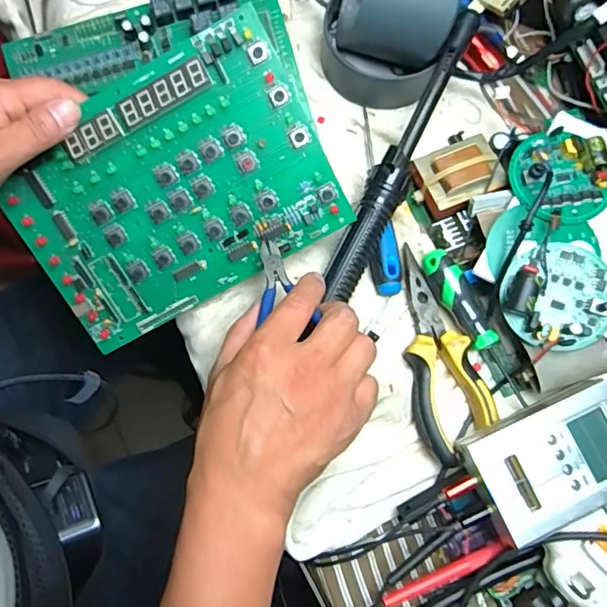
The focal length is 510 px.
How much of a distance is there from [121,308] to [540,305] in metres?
0.299

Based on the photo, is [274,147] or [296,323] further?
[274,147]

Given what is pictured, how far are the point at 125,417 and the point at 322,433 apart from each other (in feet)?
2.553

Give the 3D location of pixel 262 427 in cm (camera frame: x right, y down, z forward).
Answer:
(-2.4, 6.9, 28.8)

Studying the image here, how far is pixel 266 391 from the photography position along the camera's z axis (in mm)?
288

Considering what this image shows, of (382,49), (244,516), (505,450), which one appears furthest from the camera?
(382,49)

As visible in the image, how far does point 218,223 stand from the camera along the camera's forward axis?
0.366m

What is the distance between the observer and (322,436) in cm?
29.2

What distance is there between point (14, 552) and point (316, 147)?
35.5 cm

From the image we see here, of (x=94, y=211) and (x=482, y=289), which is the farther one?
(x=482, y=289)

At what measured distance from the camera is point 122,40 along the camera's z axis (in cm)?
40.7

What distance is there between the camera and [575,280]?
35.9 centimetres

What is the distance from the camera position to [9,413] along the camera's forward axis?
0.408 meters

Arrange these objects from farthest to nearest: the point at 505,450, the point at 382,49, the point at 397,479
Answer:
the point at 382,49 > the point at 397,479 > the point at 505,450

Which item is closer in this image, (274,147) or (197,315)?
(274,147)

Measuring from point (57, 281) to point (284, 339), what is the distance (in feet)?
0.604

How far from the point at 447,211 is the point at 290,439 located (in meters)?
0.212

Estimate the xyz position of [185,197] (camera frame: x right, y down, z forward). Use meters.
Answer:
(-0.085, -0.075, 0.358)

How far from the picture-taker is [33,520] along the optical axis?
1.099 feet

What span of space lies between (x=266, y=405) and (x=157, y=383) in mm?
760

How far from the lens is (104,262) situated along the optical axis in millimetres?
367

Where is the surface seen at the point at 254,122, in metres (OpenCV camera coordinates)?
(-0.034, -0.124, 0.349)

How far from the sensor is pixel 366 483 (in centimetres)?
36.3
